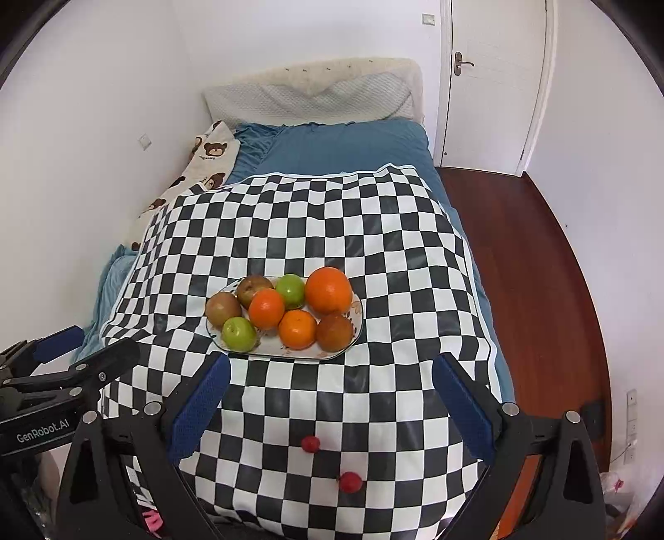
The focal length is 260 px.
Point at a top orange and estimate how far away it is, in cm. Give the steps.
Location: (328, 291)
Opposite edges: (304, 290), (352, 290)
Size in the image = 352 - 304 = 48 px
Real size: about 7.5 cm
Depth = focal length * real size / size in the image = 260 * 7.5 / 48 = 40.6 cm
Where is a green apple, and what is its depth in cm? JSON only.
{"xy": [238, 332], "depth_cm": 35.4}
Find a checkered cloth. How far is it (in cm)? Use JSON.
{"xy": [372, 406], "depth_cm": 32.7}
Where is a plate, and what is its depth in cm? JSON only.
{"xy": [270, 345], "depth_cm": 40.3}
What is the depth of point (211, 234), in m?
0.496
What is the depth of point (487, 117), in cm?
135.2
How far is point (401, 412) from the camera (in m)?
0.310
